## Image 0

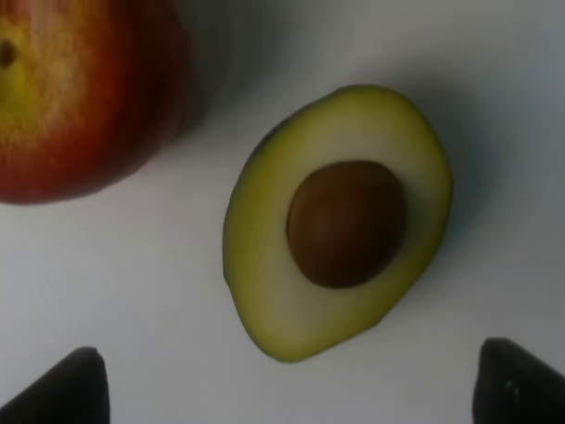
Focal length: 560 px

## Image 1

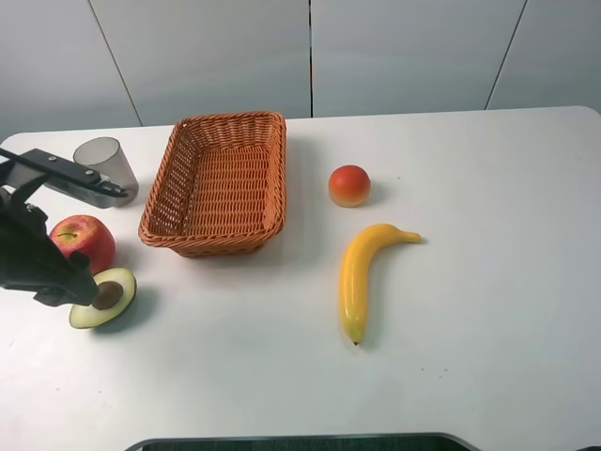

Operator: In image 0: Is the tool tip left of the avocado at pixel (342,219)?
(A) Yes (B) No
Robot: (A)
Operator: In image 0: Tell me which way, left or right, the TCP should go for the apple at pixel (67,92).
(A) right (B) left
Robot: (B)
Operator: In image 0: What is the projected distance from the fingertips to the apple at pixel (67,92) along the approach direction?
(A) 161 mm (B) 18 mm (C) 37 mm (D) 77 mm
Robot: (C)
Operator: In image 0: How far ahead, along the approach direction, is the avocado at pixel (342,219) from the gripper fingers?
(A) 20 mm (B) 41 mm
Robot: (B)
